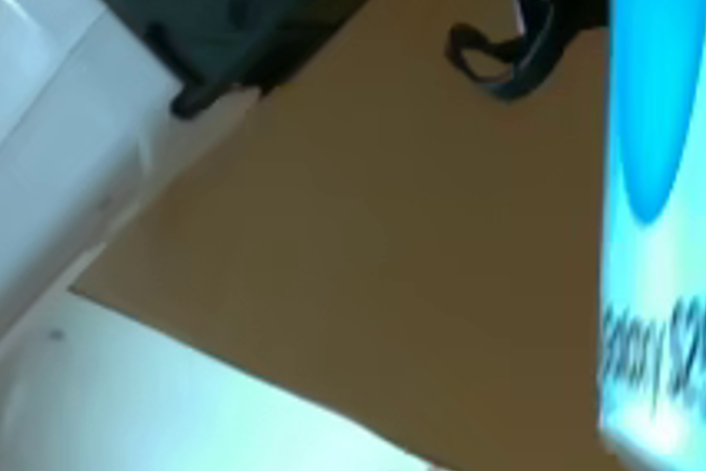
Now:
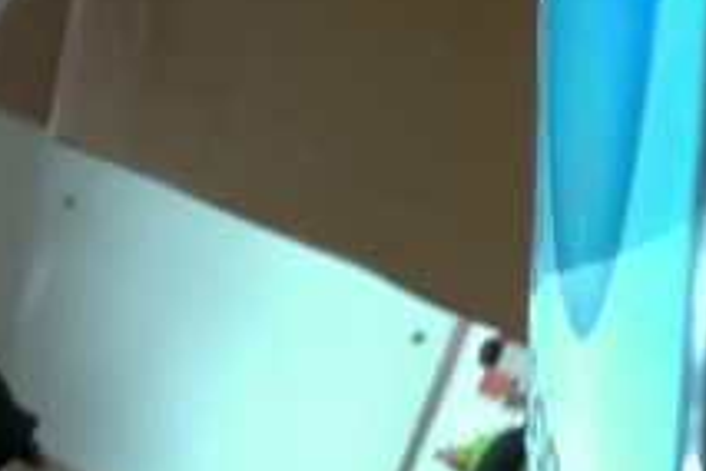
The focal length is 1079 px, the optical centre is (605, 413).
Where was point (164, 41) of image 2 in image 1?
[177, 207]
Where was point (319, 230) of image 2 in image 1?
[310, 383]
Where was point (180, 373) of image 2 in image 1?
out of view
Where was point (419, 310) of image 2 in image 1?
[396, 455]
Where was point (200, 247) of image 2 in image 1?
[180, 382]
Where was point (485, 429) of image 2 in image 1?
out of view
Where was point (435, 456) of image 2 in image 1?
out of view
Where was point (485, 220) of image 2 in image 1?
[468, 378]
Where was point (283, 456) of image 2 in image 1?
out of view
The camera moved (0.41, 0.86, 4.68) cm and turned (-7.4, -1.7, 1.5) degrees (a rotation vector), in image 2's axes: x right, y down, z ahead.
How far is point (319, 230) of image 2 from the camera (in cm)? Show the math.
Same point in image 1: (310, 383)
Lens distortion: small
Without the rotation = (310, 383) rotated by (7.4, 1.7, -1.5) degrees = (338, 250)
Disparity in y = 250 - 230 = 20 px
Pixels from centre = 250 - 413 = -163 px
Depth = (focal length * move down - pixels from centre * move ahead) / disparity = (1079 * 0.86 - (-163) * 4.68) / 20 = (927.94 - (-762.84)) / 20 = 1690.78 / 20 = 84.5 cm
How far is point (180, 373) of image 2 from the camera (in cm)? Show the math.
Same point in image 1: out of view, so can't triangulate
Depth ~ 256.9 cm
